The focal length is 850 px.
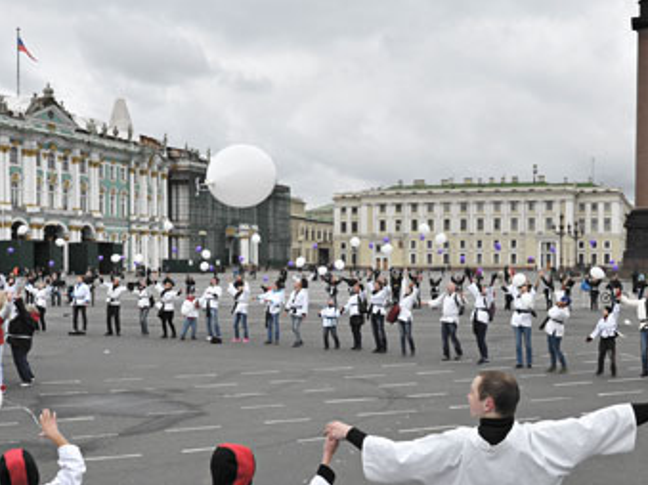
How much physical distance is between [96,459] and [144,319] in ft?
58.2

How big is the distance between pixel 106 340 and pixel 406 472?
21.9m

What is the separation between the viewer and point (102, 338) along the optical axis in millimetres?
24850

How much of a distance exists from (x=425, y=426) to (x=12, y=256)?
66557 mm

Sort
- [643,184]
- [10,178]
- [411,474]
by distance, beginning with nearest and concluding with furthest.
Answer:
1. [411,474]
2. [643,184]
3. [10,178]

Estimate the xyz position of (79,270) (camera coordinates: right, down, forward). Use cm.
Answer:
(-2188, 261, 7826)

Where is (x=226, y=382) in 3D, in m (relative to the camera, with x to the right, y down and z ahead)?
(-1.77, 2.58, 15.57)

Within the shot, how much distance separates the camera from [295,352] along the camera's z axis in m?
21.0

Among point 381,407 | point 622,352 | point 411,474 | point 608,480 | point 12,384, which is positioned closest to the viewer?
point 411,474

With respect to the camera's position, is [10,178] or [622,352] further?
[10,178]

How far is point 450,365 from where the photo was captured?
58.7ft

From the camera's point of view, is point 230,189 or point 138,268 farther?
point 138,268

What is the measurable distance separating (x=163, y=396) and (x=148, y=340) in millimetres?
10457

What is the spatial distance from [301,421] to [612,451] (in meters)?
8.52

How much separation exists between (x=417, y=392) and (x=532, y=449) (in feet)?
36.0

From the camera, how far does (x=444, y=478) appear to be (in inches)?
132

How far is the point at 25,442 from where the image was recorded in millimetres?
10560

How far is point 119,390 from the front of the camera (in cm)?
1479

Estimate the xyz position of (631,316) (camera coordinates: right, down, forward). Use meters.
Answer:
(11.87, 2.84, 32.04)

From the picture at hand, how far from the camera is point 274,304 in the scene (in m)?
23.2

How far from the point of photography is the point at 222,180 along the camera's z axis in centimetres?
915

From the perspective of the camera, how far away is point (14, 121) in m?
79.3

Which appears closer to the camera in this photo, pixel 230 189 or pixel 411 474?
pixel 411 474
